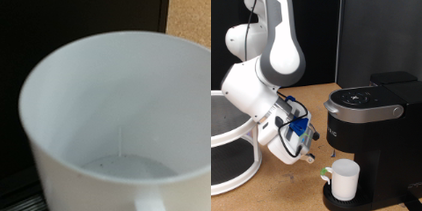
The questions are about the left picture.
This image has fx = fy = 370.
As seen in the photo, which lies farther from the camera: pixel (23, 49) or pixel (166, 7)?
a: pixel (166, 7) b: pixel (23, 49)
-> a
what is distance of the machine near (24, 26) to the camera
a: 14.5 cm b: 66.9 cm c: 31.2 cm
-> a
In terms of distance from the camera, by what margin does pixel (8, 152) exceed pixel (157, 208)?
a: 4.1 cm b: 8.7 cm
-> b
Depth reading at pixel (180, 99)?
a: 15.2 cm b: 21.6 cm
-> a
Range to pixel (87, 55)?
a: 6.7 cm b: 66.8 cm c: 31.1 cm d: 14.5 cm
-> d
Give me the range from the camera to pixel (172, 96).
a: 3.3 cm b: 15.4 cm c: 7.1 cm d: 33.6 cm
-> b
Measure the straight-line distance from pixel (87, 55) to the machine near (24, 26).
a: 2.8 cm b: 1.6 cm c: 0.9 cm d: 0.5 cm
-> a
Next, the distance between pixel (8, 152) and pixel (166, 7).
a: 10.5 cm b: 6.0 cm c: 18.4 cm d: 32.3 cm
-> a
